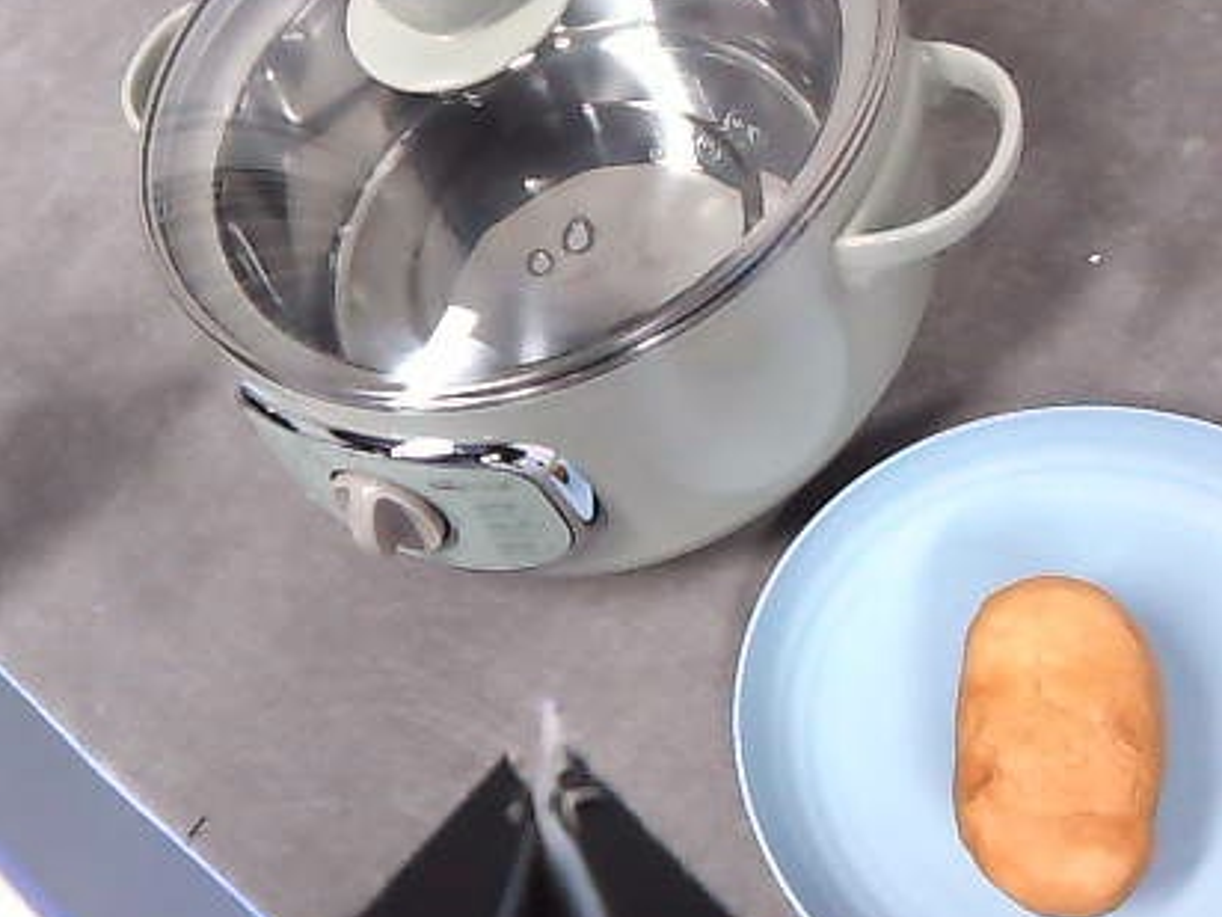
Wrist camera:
If the robot grabbed the potato when it meant to grab the steamer, did it err to the right or left? right
Would the potato be in the half of this photo touching the neighbouring image if the neighbour went on the left? no
